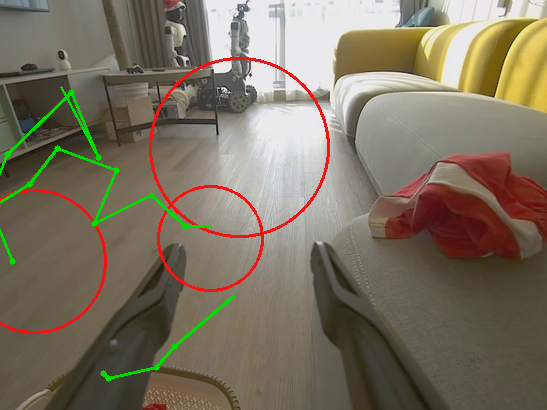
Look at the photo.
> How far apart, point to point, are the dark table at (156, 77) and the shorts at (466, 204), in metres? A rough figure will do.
That's roughly 2.2 metres.
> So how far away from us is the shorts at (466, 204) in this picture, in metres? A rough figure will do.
The camera is 0.3 metres from the shorts at (466, 204).
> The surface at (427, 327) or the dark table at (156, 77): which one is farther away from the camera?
The dark table at (156, 77) is further.
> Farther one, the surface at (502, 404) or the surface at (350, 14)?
The surface at (350, 14), I'd say.
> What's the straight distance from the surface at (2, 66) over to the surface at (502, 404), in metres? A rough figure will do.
The distance is about 2.7 metres.
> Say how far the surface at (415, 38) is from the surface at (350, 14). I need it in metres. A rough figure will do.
Around 1.3 metres.
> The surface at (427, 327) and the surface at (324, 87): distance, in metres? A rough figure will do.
Looks like 4.0 metres.
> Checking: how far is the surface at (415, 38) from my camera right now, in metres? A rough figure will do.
Somewhere near 2.6 metres.
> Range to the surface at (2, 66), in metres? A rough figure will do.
Around 1.9 metres.
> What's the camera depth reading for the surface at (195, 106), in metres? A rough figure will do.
Roughly 3.7 metres from the viewpoint.
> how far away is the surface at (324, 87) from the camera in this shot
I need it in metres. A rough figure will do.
Looks like 3.9 metres.
